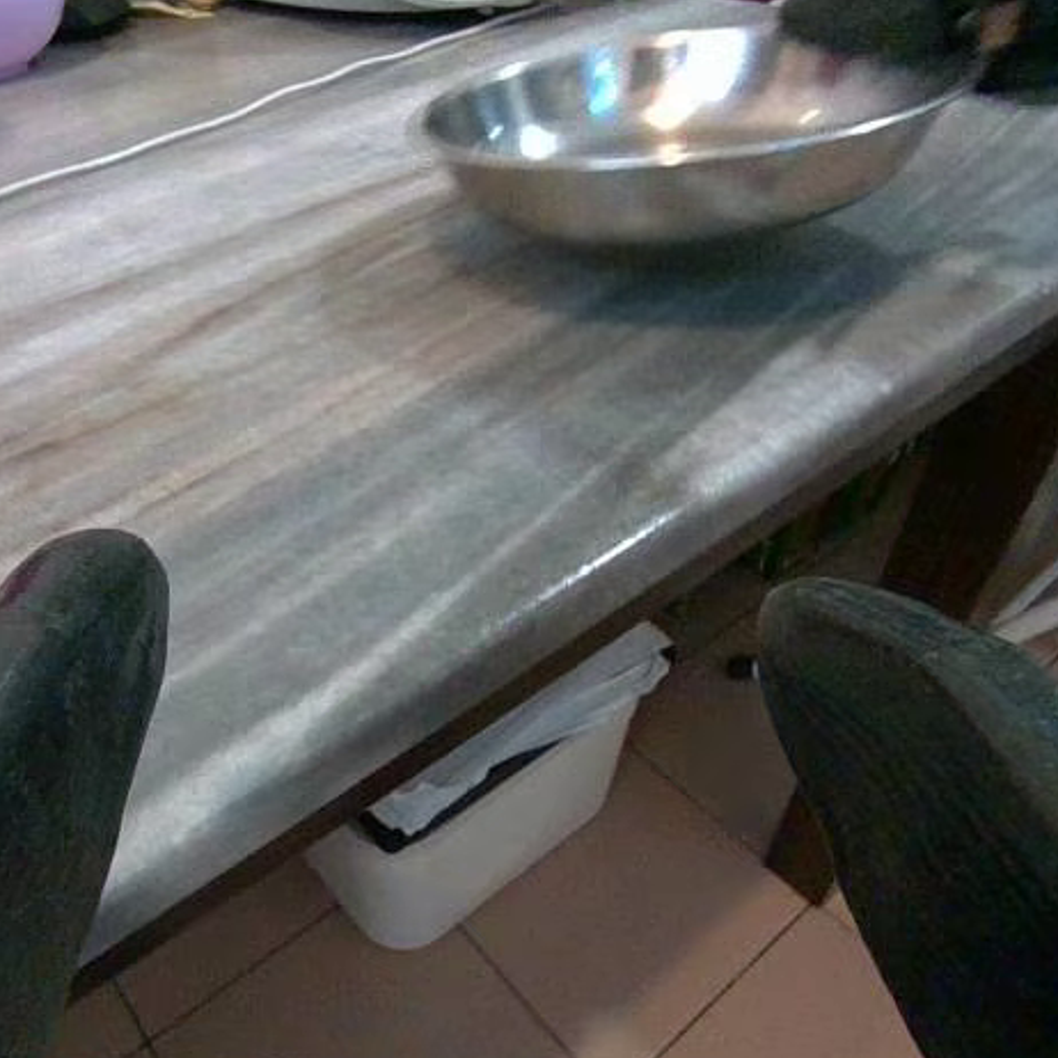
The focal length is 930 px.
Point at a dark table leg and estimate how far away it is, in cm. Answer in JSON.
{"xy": [1017, 486], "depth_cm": 53.3}
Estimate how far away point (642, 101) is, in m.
0.328
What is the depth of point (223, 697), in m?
0.163
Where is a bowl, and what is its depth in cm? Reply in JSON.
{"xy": [717, 131], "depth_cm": 32.3}
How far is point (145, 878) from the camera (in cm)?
14.2
